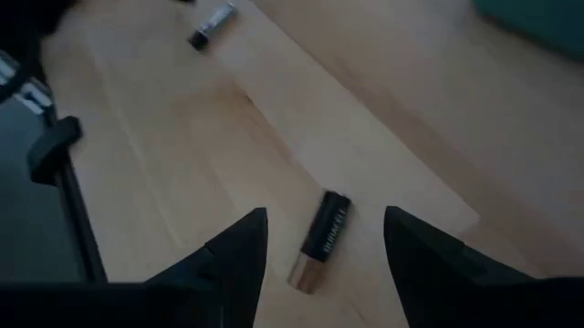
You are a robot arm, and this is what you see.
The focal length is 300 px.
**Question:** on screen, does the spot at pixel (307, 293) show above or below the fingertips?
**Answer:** below

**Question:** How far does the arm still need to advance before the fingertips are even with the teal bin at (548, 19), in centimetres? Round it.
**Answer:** 4 centimetres

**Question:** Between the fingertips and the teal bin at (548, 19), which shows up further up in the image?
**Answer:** the teal bin at (548, 19)

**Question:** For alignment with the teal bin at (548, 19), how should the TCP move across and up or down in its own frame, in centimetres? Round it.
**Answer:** 9 centimetres right, 7 centimetres up

